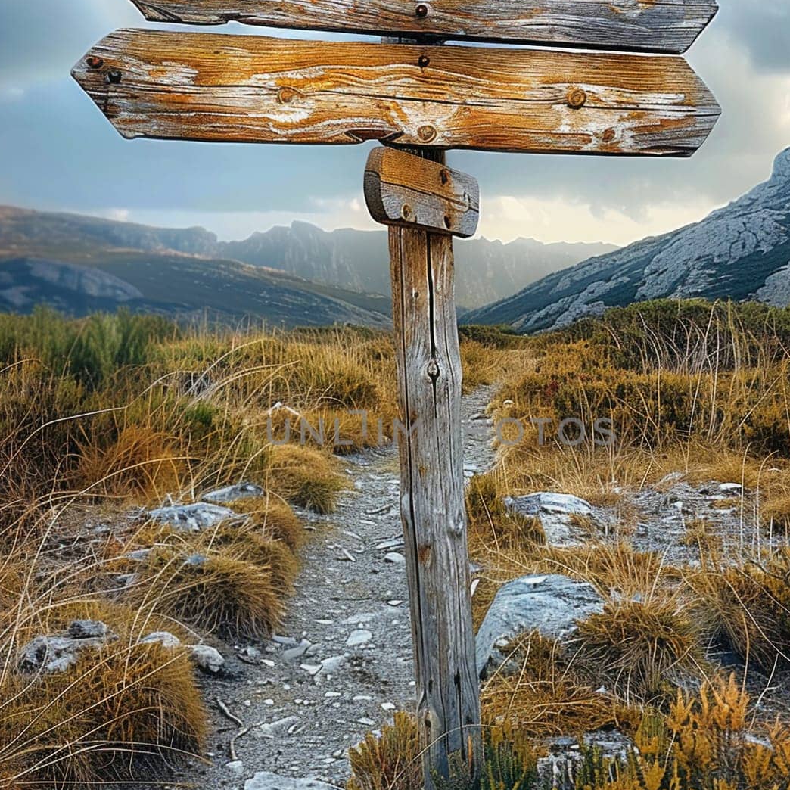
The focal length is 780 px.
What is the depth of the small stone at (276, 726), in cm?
420.7
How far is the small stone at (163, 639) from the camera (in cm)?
416.6
